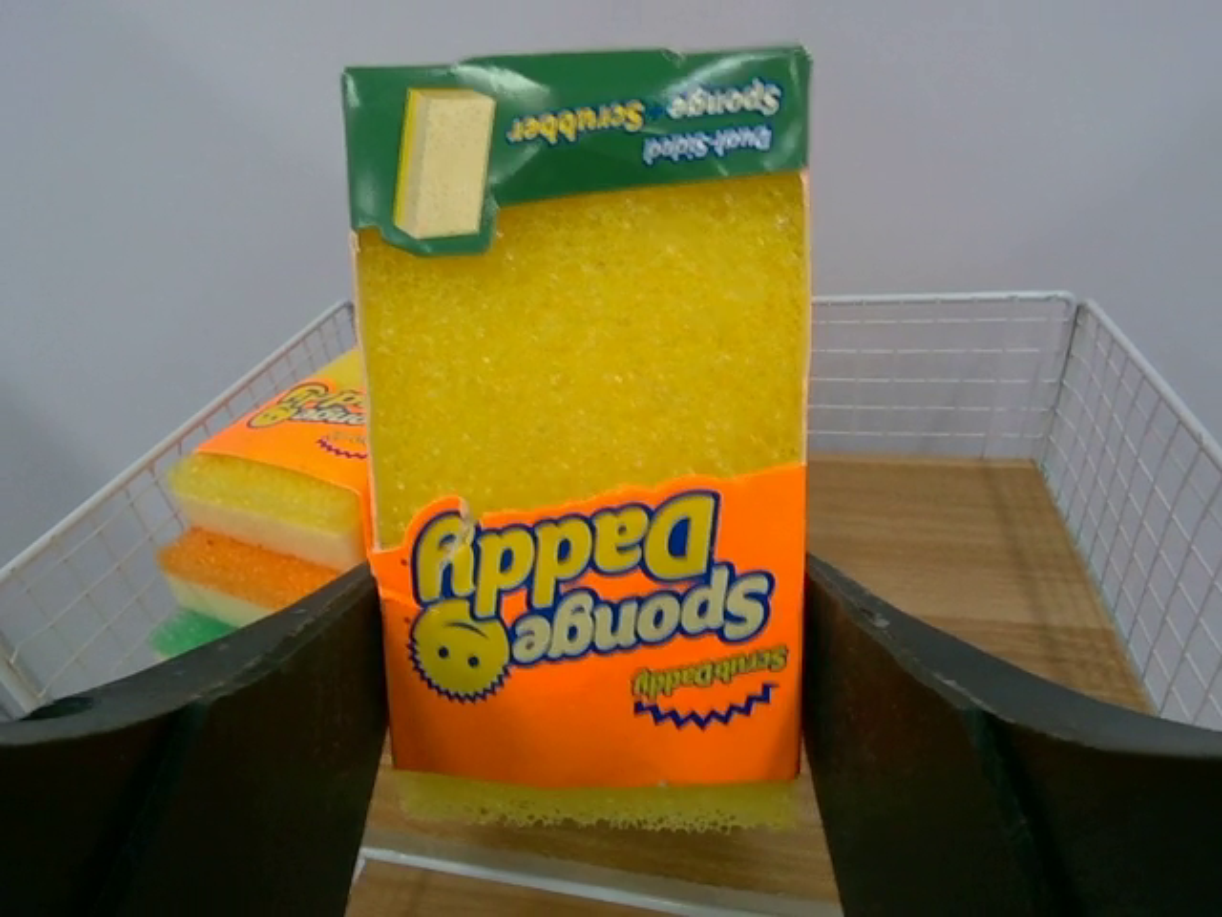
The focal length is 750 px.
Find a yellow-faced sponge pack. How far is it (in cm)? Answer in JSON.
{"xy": [583, 234], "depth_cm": 10.7}
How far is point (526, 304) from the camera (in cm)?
10.9
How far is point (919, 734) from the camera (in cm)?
8.7
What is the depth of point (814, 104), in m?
0.292
